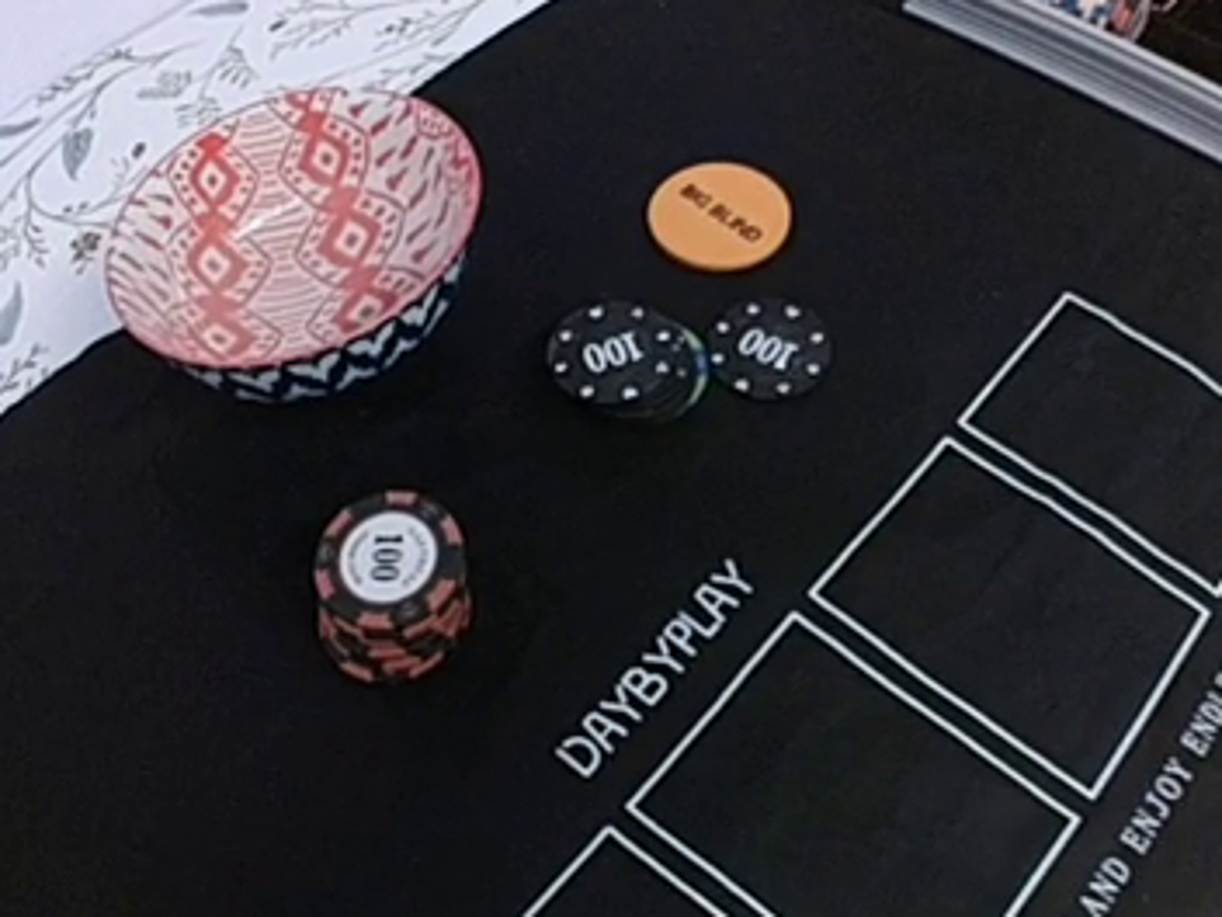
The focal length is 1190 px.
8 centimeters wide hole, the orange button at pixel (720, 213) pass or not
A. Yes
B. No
A. Yes

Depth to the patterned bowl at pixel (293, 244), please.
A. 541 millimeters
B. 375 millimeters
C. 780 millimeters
B. 375 millimeters

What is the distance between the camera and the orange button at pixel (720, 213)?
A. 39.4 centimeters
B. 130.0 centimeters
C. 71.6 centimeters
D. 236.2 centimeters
A. 39.4 centimeters

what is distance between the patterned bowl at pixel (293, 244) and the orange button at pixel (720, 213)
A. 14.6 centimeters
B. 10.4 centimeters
A. 14.6 centimeters

